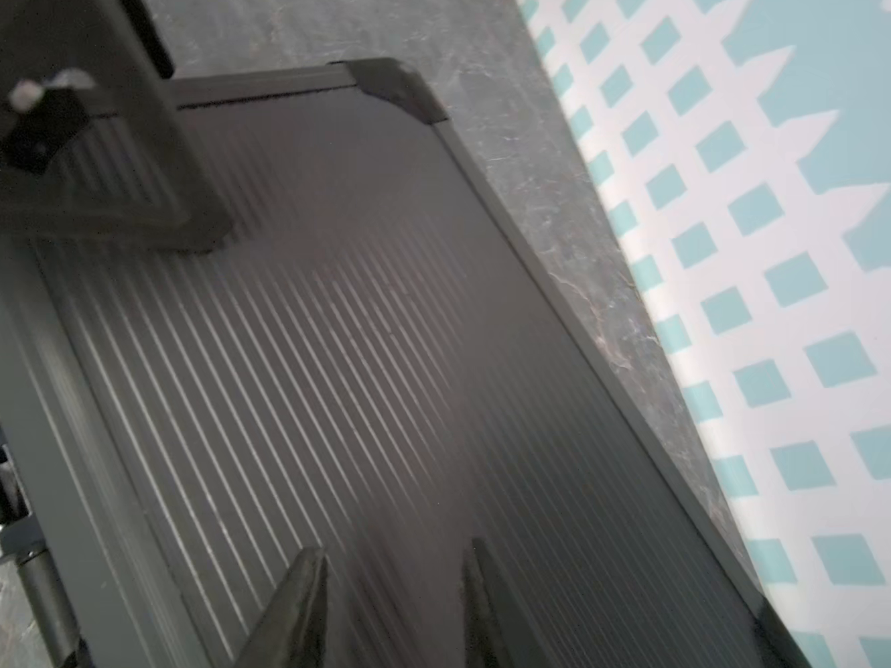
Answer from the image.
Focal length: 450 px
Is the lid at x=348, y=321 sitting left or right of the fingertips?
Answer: left
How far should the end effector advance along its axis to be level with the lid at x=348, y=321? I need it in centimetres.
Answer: 8.1cm
